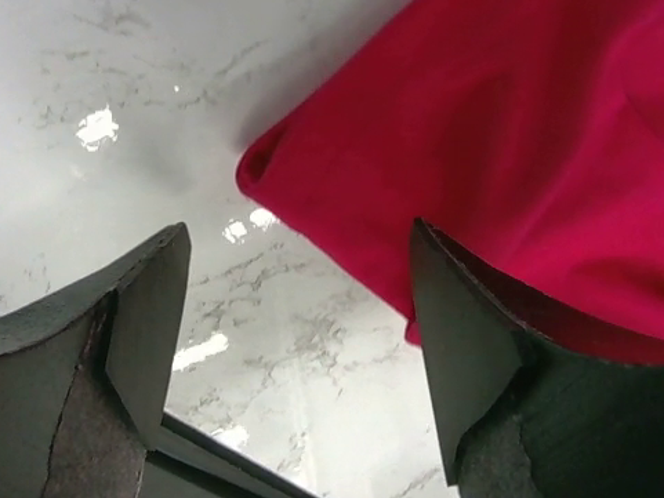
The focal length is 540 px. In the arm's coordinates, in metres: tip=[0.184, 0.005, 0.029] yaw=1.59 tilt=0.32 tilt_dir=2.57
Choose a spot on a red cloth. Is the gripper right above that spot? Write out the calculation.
Red cloth: at (540, 109)
Going straight down, the gripper lands at: (291, 221)
Gap right in the picture ≈ 0.073 m
Gap up in the picture ≈ 0.027 m
Picture right, in the arm's axes = (cos(yaw), sin(yaw)) = (cos(1.59), sin(1.59)) = (-0.019, 1.000)
Picture up, in the arm's axes = (-sin(yaw), cos(yaw)) = (-1.000, -0.019)
Move = gap right × picture right + gap up × picture up = 0.073 × (-0.019, 1.000) + 0.027 × (-1.000, -0.019) = (-0.028, 0.072) m
New position = tip + move = (0.184, 0.005) + (-0.028, 0.072) = (0.156, 0.077) m
Length of the move = √((-0.028)² + 0.072²) = 0.077 m
Lined up (within 0.02 m)? 0.077 ≥ 0.02, so no
